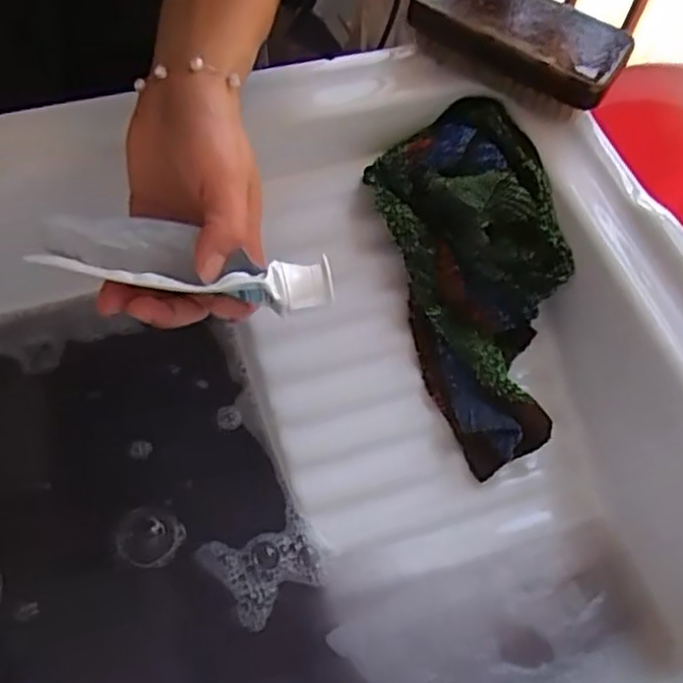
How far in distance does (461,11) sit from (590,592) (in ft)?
1.245

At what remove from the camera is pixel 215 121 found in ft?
1.131

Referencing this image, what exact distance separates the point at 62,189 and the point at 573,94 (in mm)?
337

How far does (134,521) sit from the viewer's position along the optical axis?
0.446m

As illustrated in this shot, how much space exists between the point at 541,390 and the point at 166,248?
264 millimetres

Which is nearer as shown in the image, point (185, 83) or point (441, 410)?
point (185, 83)

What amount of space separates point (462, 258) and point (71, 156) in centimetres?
26.5

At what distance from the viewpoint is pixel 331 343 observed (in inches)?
19.13

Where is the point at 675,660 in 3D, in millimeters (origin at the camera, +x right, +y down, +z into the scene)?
(191, 182, 411)

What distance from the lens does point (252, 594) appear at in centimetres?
42.9

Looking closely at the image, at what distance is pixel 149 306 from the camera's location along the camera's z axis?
0.361 meters

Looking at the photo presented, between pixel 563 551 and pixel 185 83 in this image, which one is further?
pixel 563 551

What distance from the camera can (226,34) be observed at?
359 mm

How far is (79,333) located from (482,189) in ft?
0.959

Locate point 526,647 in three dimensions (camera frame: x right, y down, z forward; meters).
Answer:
(0.111, 0.183, 0.428)

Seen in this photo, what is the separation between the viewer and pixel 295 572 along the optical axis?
0.438 meters

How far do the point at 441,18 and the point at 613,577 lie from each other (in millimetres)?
375

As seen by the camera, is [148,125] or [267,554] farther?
[267,554]

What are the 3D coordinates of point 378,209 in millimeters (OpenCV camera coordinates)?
(25, -88, 479)

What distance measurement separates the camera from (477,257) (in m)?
0.453

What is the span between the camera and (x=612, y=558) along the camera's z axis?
458 mm
